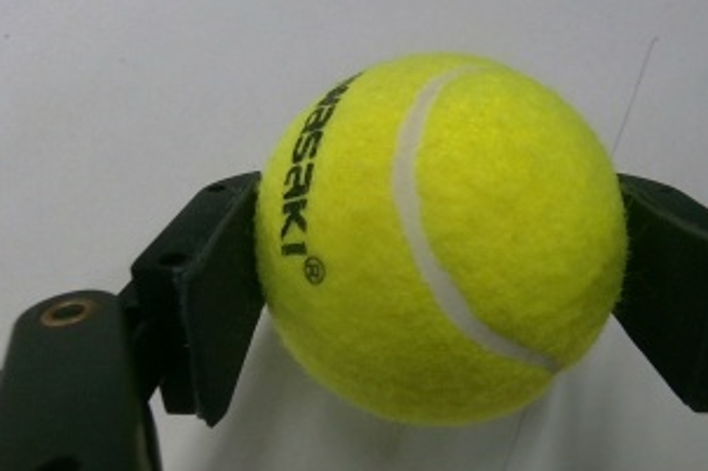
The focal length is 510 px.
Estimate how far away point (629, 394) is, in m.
0.131
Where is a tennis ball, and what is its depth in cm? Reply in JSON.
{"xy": [439, 219], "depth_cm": 7.1}
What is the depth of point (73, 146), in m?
0.132
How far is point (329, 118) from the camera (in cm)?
8.2
